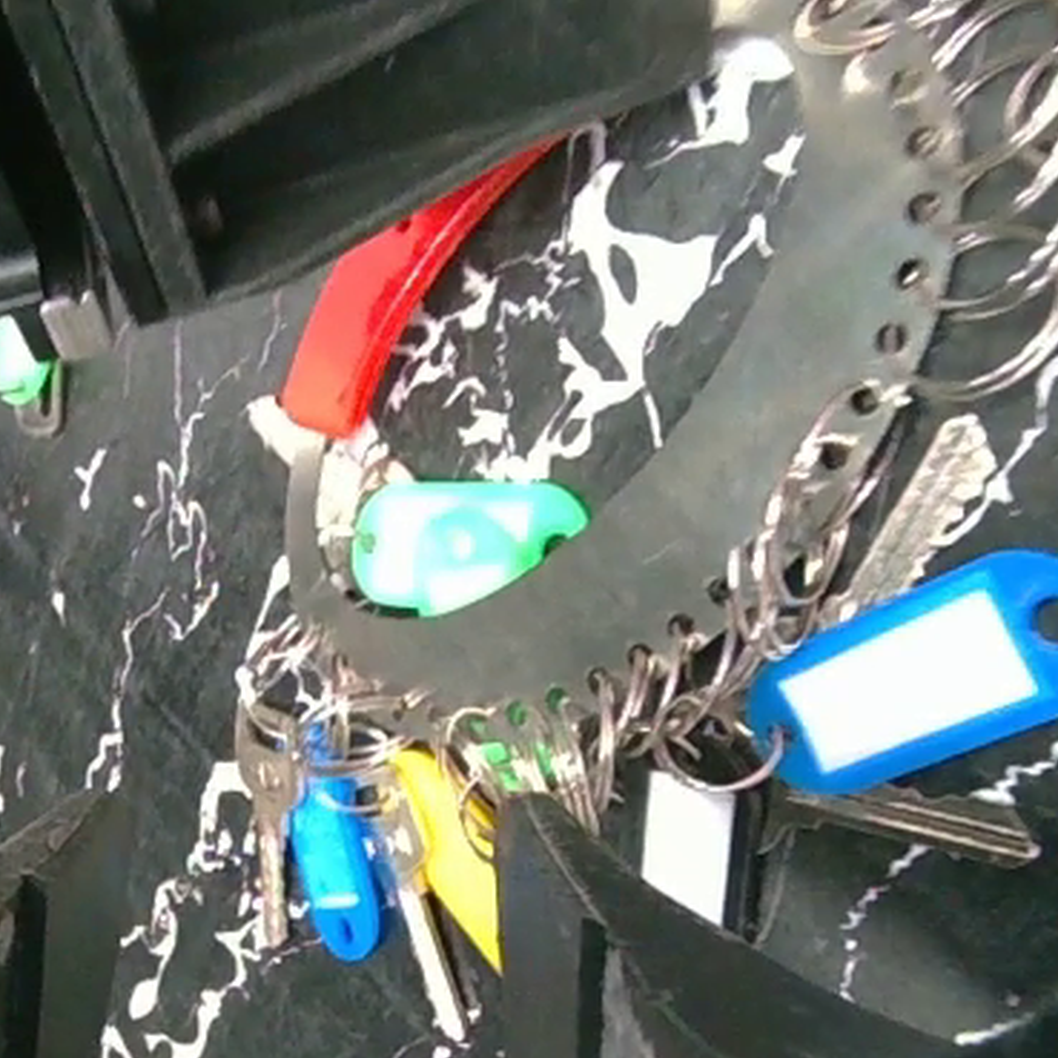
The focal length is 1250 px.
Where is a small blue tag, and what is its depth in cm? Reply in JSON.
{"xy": [953, 669], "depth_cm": 15.8}
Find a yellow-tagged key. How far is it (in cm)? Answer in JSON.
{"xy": [463, 884], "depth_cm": 21.8}
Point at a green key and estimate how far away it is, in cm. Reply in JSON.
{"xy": [463, 534], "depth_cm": 20.7}
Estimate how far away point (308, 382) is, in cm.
22.2
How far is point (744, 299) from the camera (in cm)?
17.8
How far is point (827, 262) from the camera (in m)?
0.169
